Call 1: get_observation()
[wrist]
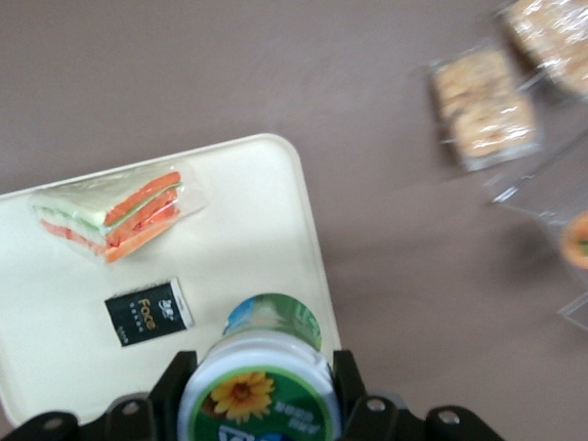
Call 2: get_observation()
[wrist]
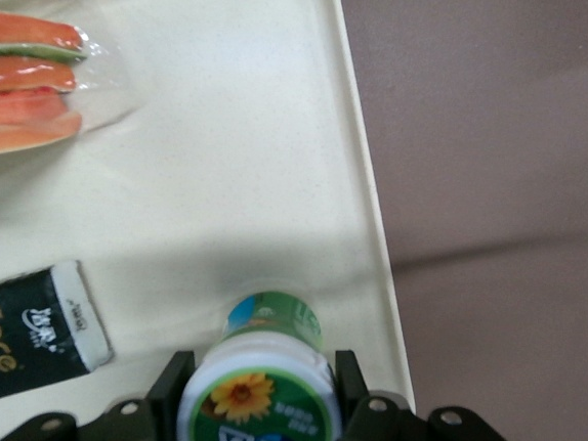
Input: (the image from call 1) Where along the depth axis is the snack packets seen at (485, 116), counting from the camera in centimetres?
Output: The depth is 35.2 cm.
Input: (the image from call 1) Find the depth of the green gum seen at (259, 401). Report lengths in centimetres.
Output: Around 12.1 cm.
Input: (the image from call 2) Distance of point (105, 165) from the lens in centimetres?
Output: It's 19.6 cm away.
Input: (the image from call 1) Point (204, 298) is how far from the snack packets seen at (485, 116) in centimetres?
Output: Looks like 32.9 cm.
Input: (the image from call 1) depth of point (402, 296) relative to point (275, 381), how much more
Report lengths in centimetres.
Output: About 30.7 cm.
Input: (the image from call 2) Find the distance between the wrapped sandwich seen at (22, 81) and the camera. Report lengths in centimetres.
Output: Looks like 16.2 cm.
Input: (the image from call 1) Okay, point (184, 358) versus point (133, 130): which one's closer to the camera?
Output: The nearer one is point (184, 358).
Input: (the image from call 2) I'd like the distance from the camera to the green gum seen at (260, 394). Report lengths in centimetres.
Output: The green gum seen at (260, 394) sits about 12.2 cm away.
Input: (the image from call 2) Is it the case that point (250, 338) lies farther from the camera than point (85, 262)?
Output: No
